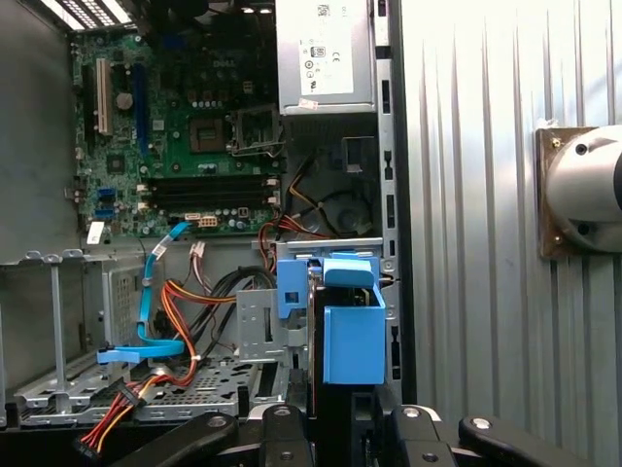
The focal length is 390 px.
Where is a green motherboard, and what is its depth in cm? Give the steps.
Pixel: (178, 130)
Endpoints: (76, 135), (279, 131)
Apparent span = √((279 - 76)² + (135 - 131)²) = 203 px
Physical span ≈ 24.4 cm
Depth = focal length × physical span / apparent span = 390 × 24.4 / 203 = 46.9 cm
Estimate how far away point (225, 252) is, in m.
0.47
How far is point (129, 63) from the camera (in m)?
0.45
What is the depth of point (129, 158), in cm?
45.2
